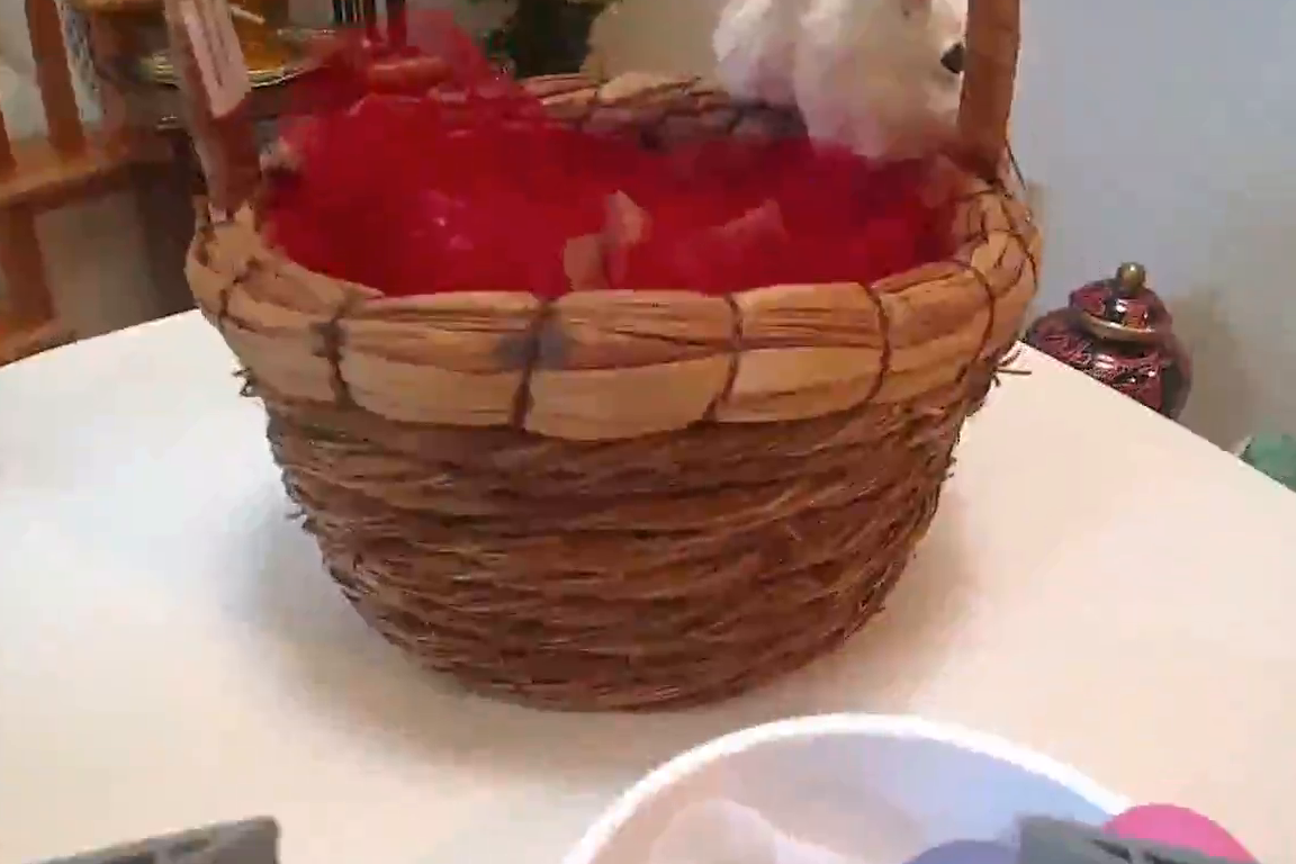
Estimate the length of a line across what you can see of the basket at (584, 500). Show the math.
True size ≈ 22.8 cm
Opposite edges: (190, 117), (1014, 56)
Apparent size = sqrt((1014 - 190)^2 + (117 - 56)^2) = 826 px
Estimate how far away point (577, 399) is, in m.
0.227
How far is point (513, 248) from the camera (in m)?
0.387
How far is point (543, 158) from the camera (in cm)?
38.9
